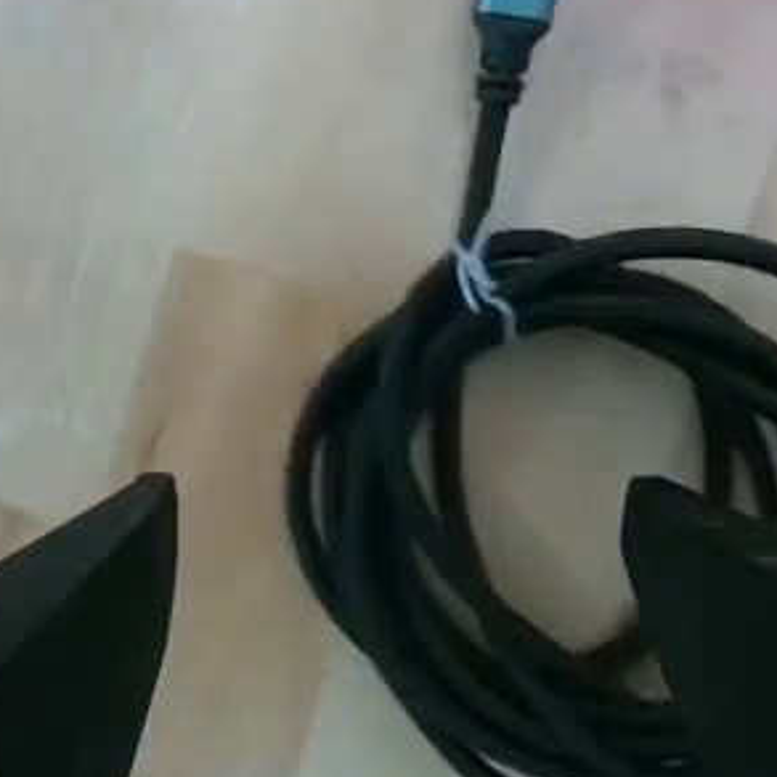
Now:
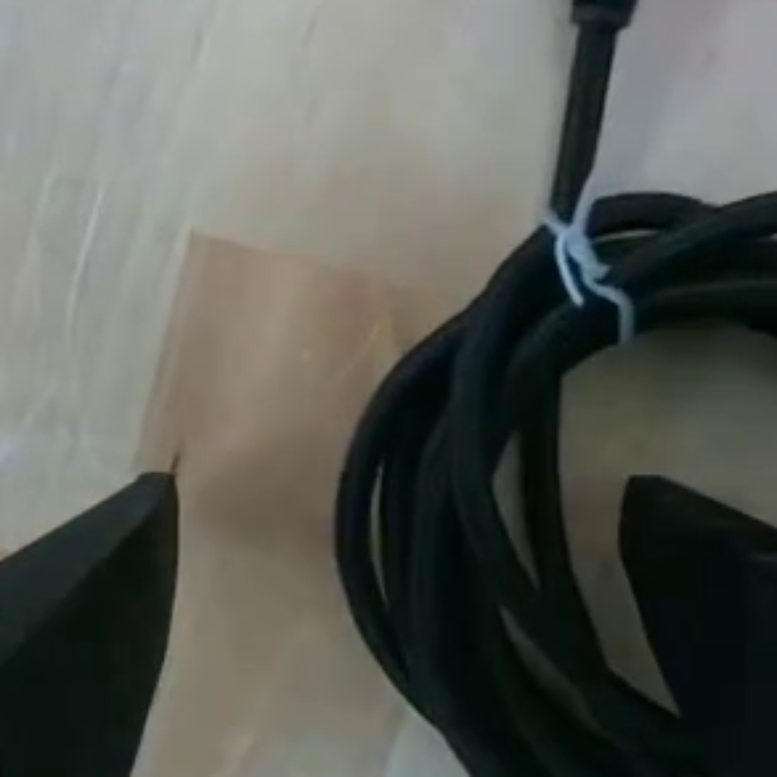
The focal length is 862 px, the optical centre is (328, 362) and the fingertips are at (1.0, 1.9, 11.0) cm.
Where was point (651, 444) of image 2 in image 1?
[532, 423]
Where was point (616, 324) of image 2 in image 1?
[502, 328]
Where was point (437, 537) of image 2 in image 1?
[364, 497]
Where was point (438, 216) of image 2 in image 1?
[368, 240]
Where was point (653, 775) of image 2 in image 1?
[534, 686]
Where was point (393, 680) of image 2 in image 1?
[330, 613]
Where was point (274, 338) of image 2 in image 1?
[237, 335]
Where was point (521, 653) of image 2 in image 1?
[429, 587]
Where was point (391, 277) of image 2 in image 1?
[330, 287]
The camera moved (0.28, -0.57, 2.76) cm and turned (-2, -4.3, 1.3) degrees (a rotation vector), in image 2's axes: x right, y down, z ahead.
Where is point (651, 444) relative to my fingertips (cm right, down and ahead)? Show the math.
In image 1: (532, 423)
Lens distortion: small
Without the rotation = (532, 423) rotated by (2, 4.3, -1.3) degrees = (602, 388)
Disparity in y = 388 - 444 = -56 px
Pixels from centre = 388 - 362 = 26 px
Depth = (focal length * move down - pixels from centre * move ahead) / disparity = (862 * (-0.57) - 26 * 2.76) / (-56) = (-491.34 - 71.76) / (-56) = -563.1 / (-56) = 10.1 cm
Right of the camera = (x - centre x) * depth / focal length = (651 - 328) * 10.1 / 862 = 3.8 cm
Down from the camera = (y - centre y) * depth / focal length = (444 - 362) * 10.1 / 862 = 1.0 cm
From the fingertips = (right, down, depth) - fingertips = (3.8, 1.0, 10.1) - (1.0, 1.9, 11.0) = (2.8, -0.9, -0.9) cm
Is that point where the fingertips would close? maybe
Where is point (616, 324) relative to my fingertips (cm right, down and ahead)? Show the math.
In image 1: (502, 328)
Lens distortion: small
Without the rotation = (502, 328) rotated by (2, 4.3, -1.3) degrees = (570, 292)
Disparity in x = 570 - 616 = -46 px
Pixels from centre = 570 - 328 = 242 px
Depth = (focal length * move right - pixels from centre * move ahead) / disparity = (862 * 0.28 - 242 * 2.76) / (-46) = (241.36 - 667.92) / (-46) = -426.56 / (-46) = 9.3 cm
Right of the camera = (x - centre x) * depth / focal length = (616 - 328) * 9.3 / 862 = 3.1 cm
Down from the camera = (y - centre y) * depth / focal length = (324 - 362) * 9.3 / 862 = -0.4 cm
From the fingertips = (right, down, depth) - fingertips = (3.1, -0.4, 9.3) - (1.0, 1.9, 11.0) = (2.1, -2.3, -1.7) cm
Is that point where the fingertips would close? no
